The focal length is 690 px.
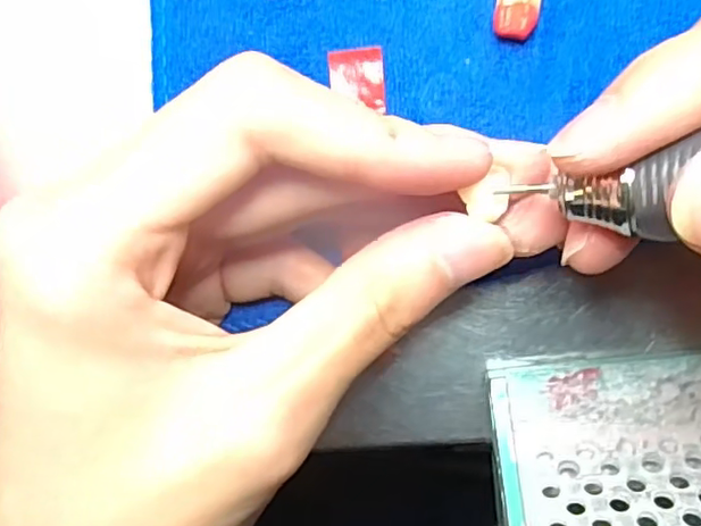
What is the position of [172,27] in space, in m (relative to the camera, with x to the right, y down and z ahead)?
(-0.048, -0.063, 0.194)

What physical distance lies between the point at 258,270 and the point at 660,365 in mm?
104

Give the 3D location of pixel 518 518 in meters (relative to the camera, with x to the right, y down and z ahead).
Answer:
(0.039, 0.059, 0.154)

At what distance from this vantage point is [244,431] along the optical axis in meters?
0.128

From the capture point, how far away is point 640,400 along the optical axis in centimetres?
16.7

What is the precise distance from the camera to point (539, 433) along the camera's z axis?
17.2 centimetres

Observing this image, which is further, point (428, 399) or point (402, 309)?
point (428, 399)

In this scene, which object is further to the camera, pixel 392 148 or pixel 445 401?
pixel 445 401

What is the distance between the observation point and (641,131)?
0.108m

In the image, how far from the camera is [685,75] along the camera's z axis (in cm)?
10.6

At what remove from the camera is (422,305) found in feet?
0.464

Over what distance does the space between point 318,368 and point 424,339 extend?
0.061 m

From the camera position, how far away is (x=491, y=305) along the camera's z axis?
18.4 cm

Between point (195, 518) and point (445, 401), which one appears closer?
point (195, 518)

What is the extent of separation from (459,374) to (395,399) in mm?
19

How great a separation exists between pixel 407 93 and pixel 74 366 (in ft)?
0.351

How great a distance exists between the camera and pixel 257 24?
0.191 meters

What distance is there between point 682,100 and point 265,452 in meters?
0.093

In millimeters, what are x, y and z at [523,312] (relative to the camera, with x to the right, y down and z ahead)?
(46, 14, 182)

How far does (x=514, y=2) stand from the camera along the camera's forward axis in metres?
0.170
